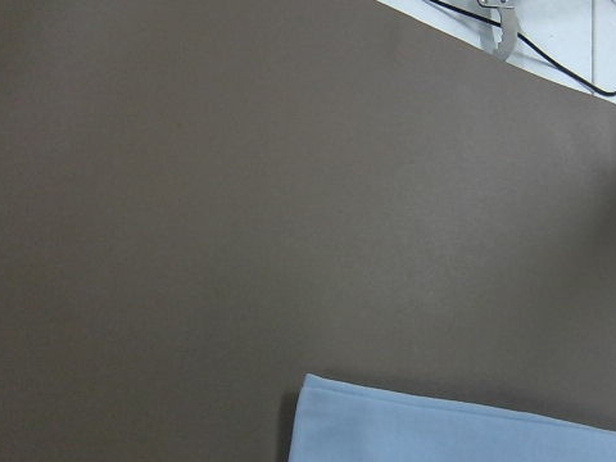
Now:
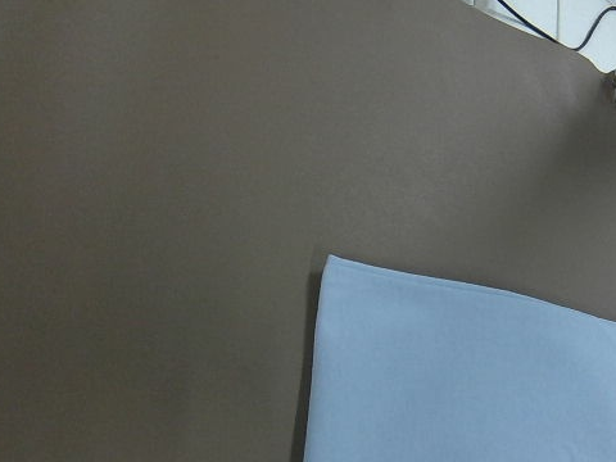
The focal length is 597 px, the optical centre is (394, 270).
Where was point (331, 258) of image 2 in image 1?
[310, 378]
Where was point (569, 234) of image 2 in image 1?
[611, 326]
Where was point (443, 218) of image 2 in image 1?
[455, 315]
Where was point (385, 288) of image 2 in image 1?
[379, 411]
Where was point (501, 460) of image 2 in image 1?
out of view
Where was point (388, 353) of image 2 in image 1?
out of view
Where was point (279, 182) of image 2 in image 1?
[249, 280]
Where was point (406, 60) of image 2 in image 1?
[413, 122]
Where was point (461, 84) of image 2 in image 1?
[479, 147]
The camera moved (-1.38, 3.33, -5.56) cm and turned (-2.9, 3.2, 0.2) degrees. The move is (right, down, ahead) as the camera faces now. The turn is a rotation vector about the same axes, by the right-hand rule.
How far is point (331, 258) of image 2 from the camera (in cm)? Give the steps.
Same point in image 1: (310, 378)
Lens distortion: small
Corrected for the turn = (310, 378) rotated by (2.9, -3.2, -0.2) degrees = (277, 348)
Parallax in y = 348 - 258 = 90 px
Pixels from centre = 348 - 270 = 78 px
Depth = (focal length * move down - pixels from centre * move ahead) / parallax = (597 * 3.33 - 78 * (-5.56)) / 90 = (1988.01 - (-433.68)) / 90 = 2421.69 / 90 = 26.9 cm
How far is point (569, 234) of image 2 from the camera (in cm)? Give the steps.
Same point in image 1: (611, 326)
Lens distortion: small
Corrected for the turn = (611, 326) rotated by (2.9, -3.2, -0.2) degrees = (573, 294)
Parallax in y = 294 - 234 = 60 px
Pixels from centre = 294 - 270 = 24 px
Depth = (focal length * move down - pixels from centre * move ahead) / parallax = (597 * 3.33 - 24 * (-5.56)) / 60 = (1988.01 - (-133.44)) / 60 = 2121.45 / 60 = 35.4 cm
